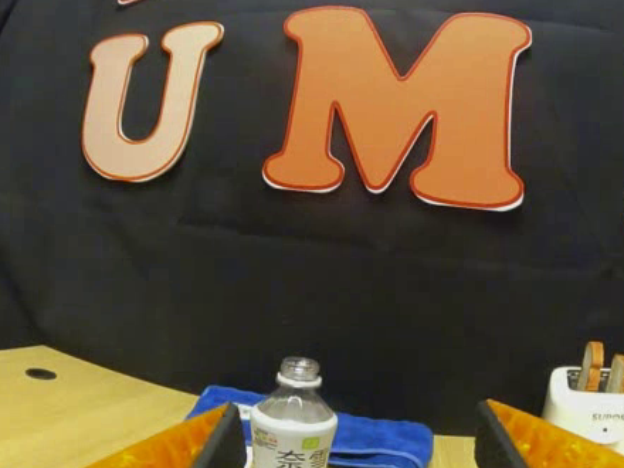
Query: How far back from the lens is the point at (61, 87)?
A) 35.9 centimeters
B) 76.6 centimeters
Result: B
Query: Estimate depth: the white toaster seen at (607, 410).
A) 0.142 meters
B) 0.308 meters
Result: B
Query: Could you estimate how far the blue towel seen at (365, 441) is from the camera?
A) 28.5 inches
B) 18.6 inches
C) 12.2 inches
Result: B
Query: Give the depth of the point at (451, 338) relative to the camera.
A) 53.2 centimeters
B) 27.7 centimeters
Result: A
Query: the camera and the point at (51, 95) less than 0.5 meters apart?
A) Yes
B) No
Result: B
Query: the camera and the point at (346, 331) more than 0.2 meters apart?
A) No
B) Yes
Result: B
